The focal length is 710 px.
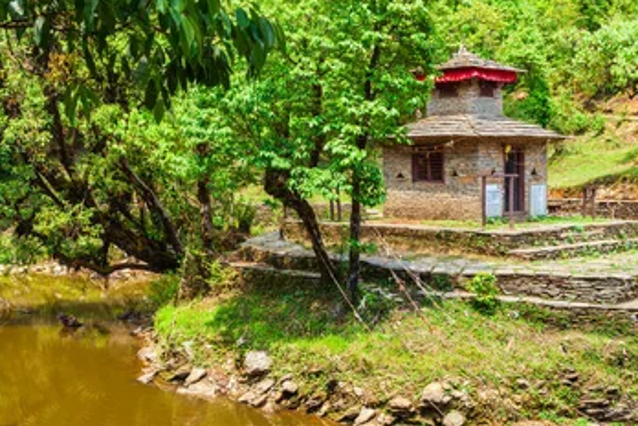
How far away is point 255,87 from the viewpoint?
1317 centimetres

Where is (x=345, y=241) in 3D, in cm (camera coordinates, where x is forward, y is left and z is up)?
(1833, -64, -71)

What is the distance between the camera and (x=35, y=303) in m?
20.7

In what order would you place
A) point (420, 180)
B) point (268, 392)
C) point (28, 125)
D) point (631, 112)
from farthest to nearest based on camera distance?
point (631, 112) → point (420, 180) → point (28, 125) → point (268, 392)

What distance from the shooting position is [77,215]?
55.6 ft

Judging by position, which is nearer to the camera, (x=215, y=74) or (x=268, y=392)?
(x=215, y=74)

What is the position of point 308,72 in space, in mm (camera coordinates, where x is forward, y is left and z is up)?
(13240, 199, 2635)

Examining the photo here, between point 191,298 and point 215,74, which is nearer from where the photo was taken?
point 215,74

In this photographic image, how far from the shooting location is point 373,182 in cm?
1356

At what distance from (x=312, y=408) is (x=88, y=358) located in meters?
5.86

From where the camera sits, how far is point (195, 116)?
14.2 metres

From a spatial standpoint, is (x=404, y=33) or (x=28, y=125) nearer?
(x=404, y=33)

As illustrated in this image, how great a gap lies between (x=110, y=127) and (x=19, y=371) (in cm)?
582

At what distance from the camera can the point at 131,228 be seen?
20.0 metres

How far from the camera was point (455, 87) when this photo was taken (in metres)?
20.6

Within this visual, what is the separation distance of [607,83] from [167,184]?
1718 centimetres

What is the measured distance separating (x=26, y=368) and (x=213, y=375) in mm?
4385

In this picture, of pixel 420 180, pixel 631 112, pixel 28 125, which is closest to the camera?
pixel 28 125

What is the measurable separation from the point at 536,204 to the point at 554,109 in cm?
1274

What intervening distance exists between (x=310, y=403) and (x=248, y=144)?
16.2 ft

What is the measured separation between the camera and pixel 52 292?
22344 millimetres

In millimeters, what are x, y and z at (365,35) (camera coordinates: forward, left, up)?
(12932, -838, 3227)

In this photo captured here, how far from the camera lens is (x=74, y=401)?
13119mm
